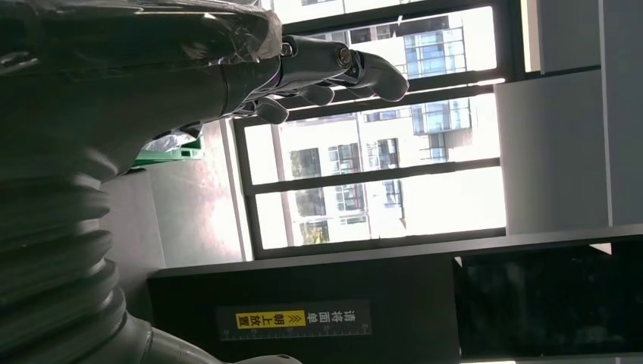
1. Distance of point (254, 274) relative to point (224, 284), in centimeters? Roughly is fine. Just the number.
4
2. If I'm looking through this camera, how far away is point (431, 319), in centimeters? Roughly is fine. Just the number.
39
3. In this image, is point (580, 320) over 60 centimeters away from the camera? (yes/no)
No.
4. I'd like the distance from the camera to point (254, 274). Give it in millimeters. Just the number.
416
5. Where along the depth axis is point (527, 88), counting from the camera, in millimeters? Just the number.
1968
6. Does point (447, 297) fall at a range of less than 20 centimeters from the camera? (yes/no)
No.
